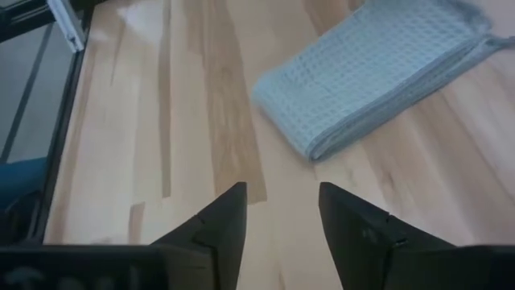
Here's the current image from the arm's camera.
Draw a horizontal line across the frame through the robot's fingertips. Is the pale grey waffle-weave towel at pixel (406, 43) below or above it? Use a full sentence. In the frame, the pale grey waffle-weave towel at pixel (406, 43) is above the robot's fingertips.
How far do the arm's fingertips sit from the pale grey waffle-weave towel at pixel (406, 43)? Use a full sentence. The gap between the jaw tips and the pale grey waffle-weave towel at pixel (406, 43) is about 218 millimetres.
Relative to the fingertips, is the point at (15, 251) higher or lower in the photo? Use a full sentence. In the photo, the point at (15, 251) appears lower than the fingertips.
